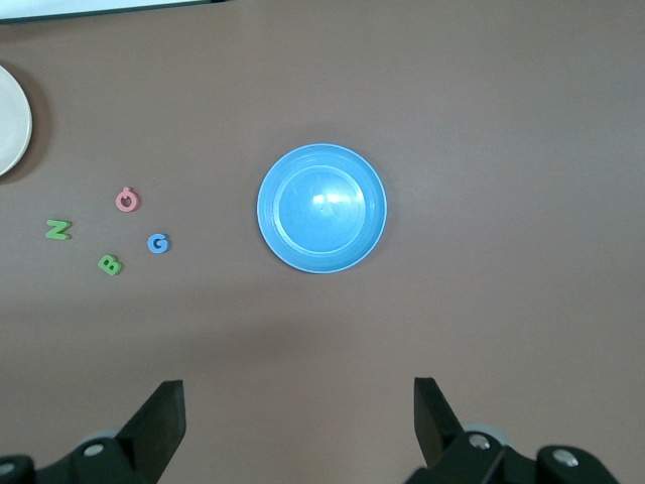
> What's the distance from my viewpoint to the spot at pixel (x=101, y=442)? Roughly is fine.
around 0.11 meters
> What's the distance from my viewpoint to the spot at pixel (x=56, y=189)? Roughly is fine.
around 0.62 meters
> What's the distance from my viewpoint to the spot at pixel (x=225, y=306)? Roughly is fine.
around 0.63 meters
